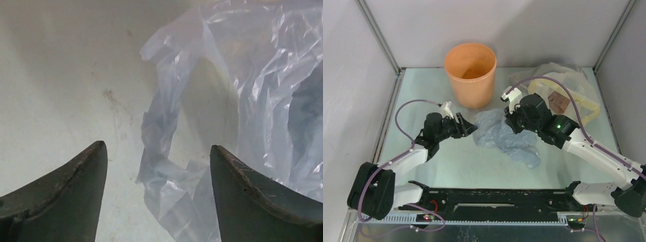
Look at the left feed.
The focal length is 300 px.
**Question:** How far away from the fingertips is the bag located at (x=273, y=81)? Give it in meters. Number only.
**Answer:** 0.067

